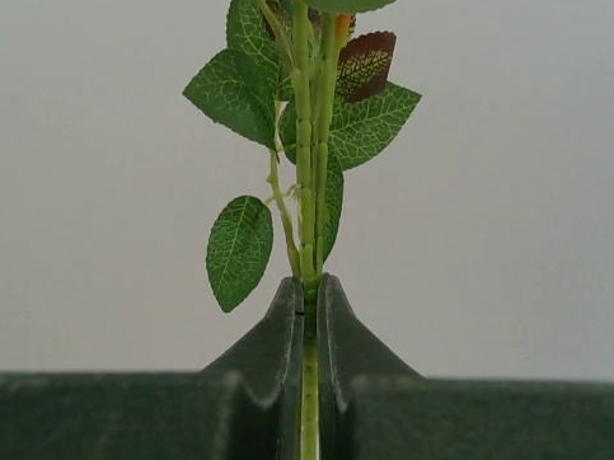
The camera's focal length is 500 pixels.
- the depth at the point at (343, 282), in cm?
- 47.9cm
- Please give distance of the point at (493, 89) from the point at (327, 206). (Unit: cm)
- 36.4cm
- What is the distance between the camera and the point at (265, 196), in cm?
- 45.9cm
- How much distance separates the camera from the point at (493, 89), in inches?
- 17.3in
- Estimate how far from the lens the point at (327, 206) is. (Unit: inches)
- 5.4in
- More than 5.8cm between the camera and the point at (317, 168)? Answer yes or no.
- yes
